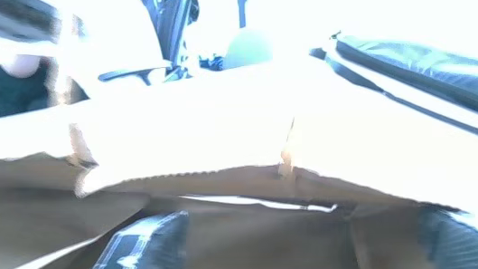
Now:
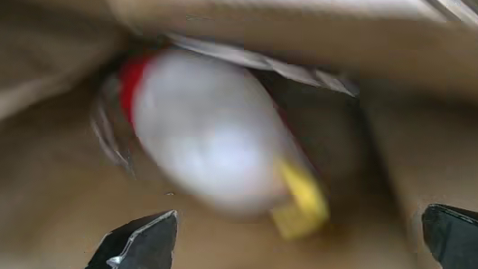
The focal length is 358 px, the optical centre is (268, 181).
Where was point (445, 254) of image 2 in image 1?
on the gripper
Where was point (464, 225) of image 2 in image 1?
on the gripper
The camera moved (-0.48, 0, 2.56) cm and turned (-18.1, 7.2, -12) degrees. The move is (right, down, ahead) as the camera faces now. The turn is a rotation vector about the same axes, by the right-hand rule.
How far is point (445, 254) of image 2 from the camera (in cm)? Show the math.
Same point in image 1: it moves with the camera, so can't triangulate
Depth ≈ 9.0 cm
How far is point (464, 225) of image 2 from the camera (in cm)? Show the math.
Same point in image 1: it moves with the camera, so can't triangulate
Depth ≈ 8.1 cm
